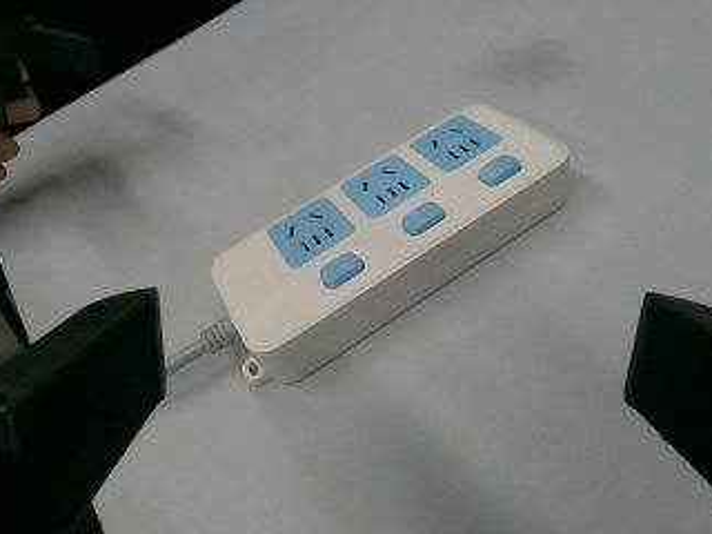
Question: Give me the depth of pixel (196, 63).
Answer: 50.0 cm

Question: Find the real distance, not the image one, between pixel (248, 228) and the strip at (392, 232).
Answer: 11.4 cm

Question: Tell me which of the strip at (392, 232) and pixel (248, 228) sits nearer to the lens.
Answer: the strip at (392, 232)

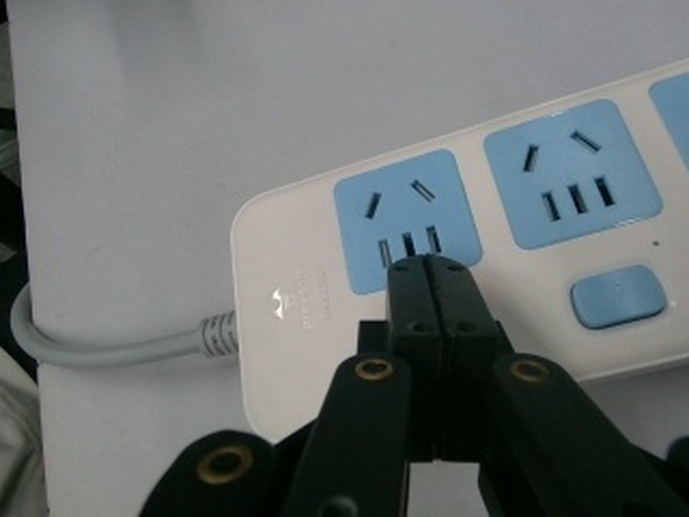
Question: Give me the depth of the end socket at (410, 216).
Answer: 12.1 cm

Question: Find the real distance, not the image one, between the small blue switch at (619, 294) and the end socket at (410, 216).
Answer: 5.2 cm

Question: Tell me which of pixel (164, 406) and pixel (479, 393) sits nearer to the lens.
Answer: pixel (479, 393)

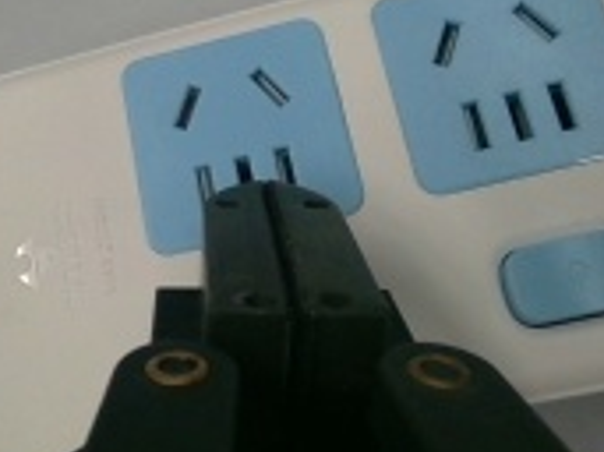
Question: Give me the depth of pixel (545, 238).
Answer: 11.7 cm

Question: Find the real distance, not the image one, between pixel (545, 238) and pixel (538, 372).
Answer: 1.9 cm

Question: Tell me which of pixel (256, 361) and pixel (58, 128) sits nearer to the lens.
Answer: pixel (256, 361)

